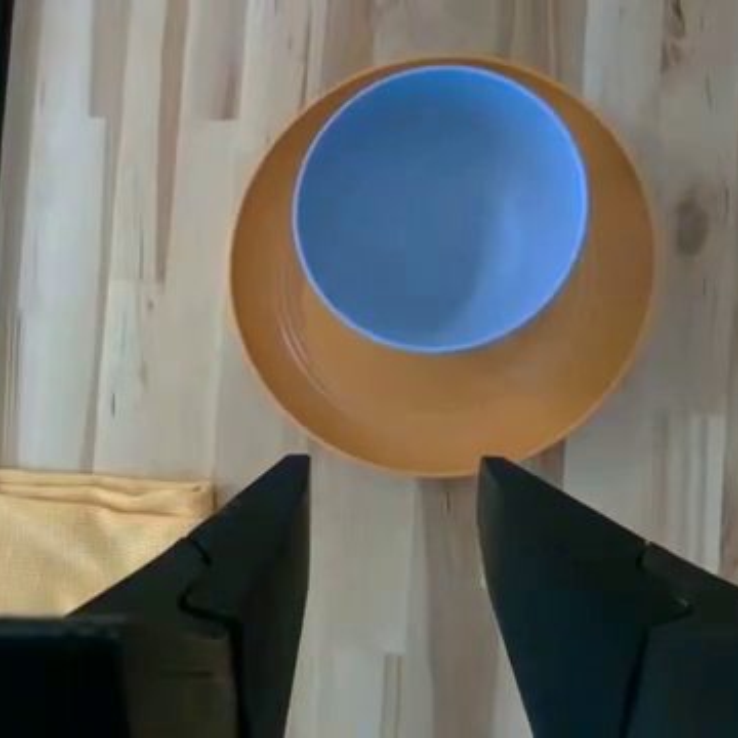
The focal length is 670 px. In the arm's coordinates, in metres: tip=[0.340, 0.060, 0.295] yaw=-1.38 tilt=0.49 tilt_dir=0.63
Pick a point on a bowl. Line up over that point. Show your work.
Bowl: at (437, 208)
Where the gripper would land: (476, 449)
Offset right in the image ≈ -0.018 m
Offset up in the image ≈ 0.141 m
Image right, in the arm's axes = (cos(yaw), sin(yaw)) = (cos(-1.38), sin(-1.38)) = (0.190, -0.982)
Image up, in the arm's axes = (-sin(yaw), cos(yaw)) = (0.982, 0.190)
Move = offset right * image right + offset up * image up = -0.018 * (0.190, -0.982) + 0.141 * (0.982, 0.190) = (0.135, 0.044) m
Target = tip + move = (0.340, 0.060) + (0.135, 0.044) = (0.475, 0.104) m
Length of the move = sqrt(0.135^2 + 0.044^2) = 0.142 m
Already lined up (within 0.02 m)? 0.142 >= 0.02, so no
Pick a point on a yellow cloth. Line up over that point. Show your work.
Yellow cloth: at (64, 531)
Where the gripper would land: (476, 449)
Offset right in the image ≈ -0.268 m
Offset up in the image ≈ -0.054 m
Image right, in the arm's axes = (cos(yaw), sin(yaw)) = (cos(-1.38), sin(-1.38)) = (0.190, -0.982)
Image up, in the arm's axes = (-sin(yaw), cos(yaw)) = (0.982, 0.190)
Move = offset right * image right + offset up * image up = -0.268 * (0.190, -0.982) + (-0.054) * (0.982, 0.190) = (-0.104, 0.253) m
Target = tip + move = (0.340, 0.060) + (-0.104, 0.253) = (0.236, 0.313) m
Length of the move = sqrt((-0.104)^2 + 0.253^2) = 0.274 m
Already lined up (within 0.02 m)? 0.274 >= 0.02, so no
